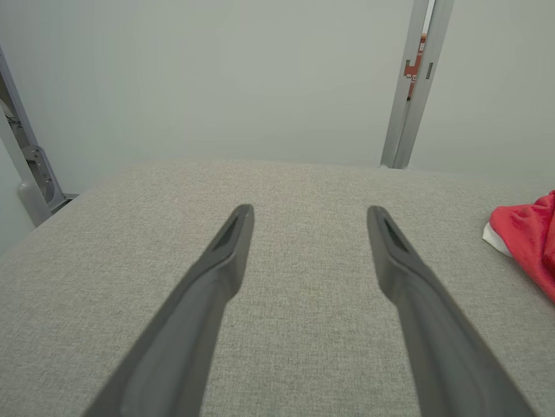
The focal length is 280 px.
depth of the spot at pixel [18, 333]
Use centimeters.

approx. 21.7 cm

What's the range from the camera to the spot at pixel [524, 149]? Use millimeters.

approx. 662 mm

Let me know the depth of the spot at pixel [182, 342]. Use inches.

approx. 2.5 in

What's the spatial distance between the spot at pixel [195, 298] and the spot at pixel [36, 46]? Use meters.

approx. 0.930 m

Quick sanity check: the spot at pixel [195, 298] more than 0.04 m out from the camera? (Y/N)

Y

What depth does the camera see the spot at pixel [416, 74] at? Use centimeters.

approx. 61.1 cm

